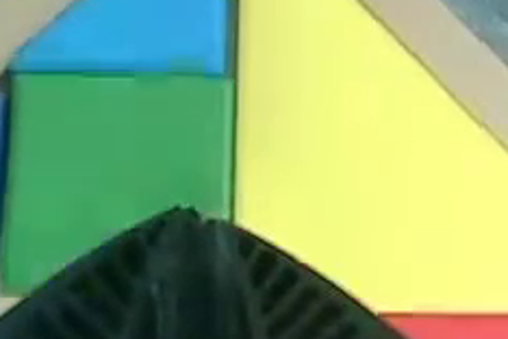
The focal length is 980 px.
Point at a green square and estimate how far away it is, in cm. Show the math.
Pixel: (105, 151)
Opposite edges: (5, 184), (231, 184)
Size in the image = 231 - 5 = 226 px
Real size ~ 3.5 cm
Distance from the camera = focal length * real size / size in the image = 980 * 3.5 / 226 = 15.2 cm
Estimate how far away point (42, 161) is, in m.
0.153
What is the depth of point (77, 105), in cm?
15.5
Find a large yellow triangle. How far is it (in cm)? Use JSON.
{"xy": [365, 172], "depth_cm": 15.8}
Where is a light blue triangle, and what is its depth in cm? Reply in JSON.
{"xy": [155, 16], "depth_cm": 15.8}
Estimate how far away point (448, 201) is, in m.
0.158
